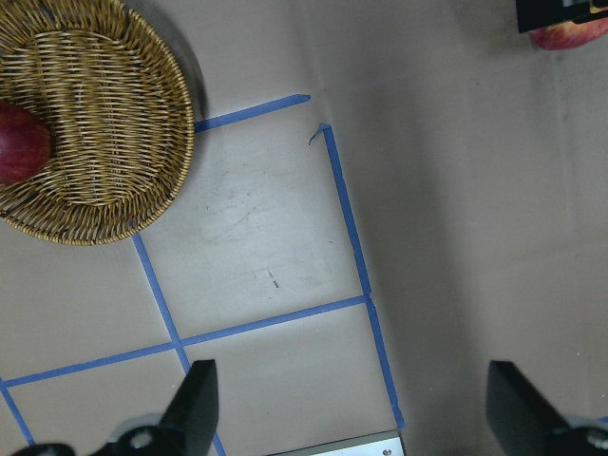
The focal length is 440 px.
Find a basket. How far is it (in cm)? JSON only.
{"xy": [85, 64], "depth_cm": 43.6}
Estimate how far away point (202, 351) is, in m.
0.531
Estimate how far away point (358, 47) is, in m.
0.441
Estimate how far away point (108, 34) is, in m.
0.426
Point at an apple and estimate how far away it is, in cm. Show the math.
Pixel: (24, 133)
Edges: (25, 110), (25, 180)
Size in pixels = 180 - 110 = 70 px
Actual size ≈ 6.6 cm
Depth = focal length · actual size / size in pixels = 440 · 6.6 / 70 = 41.5 cm
